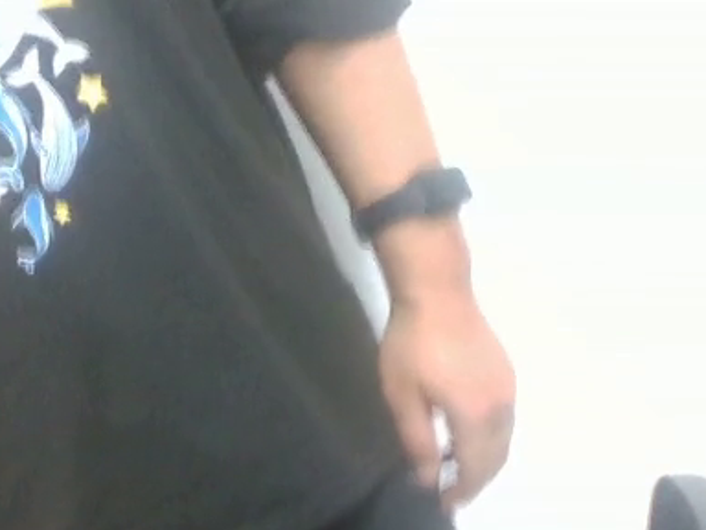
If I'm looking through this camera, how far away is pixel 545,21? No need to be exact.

It's about 90 cm away.

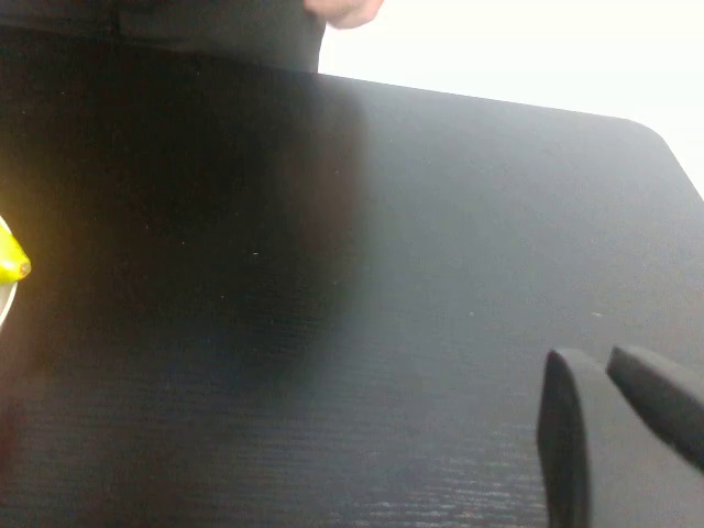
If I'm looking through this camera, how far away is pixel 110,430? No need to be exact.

It's about 29 cm away.

